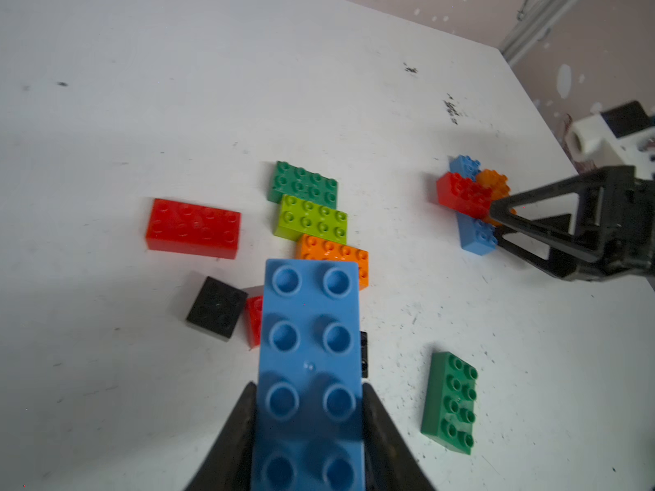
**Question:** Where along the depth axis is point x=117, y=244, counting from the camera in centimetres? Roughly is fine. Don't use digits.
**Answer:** nineteen centimetres

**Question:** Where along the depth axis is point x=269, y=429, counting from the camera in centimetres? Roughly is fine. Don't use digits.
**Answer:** eight centimetres

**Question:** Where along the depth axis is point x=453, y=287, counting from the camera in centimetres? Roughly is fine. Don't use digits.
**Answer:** thirty-one centimetres

